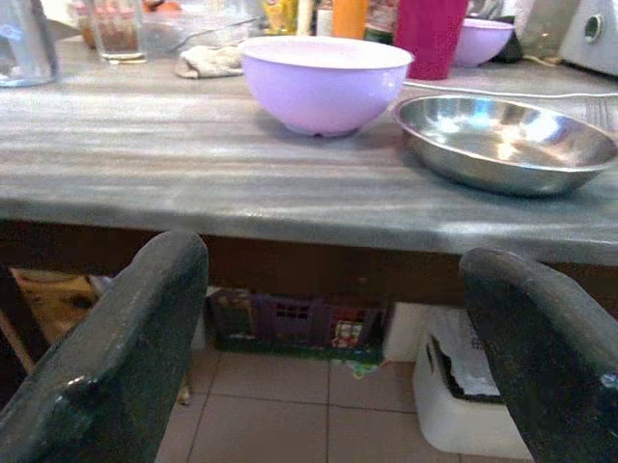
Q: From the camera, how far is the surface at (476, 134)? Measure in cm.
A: about 32.7 centimeters
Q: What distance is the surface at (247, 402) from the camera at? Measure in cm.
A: about 90.3 centimeters
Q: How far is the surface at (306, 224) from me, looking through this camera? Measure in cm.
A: about 22.3 centimeters
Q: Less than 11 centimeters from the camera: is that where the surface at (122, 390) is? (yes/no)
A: yes
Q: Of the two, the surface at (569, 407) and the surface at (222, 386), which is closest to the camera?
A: the surface at (569, 407)
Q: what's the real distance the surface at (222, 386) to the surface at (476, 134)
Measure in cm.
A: about 83.2 centimeters
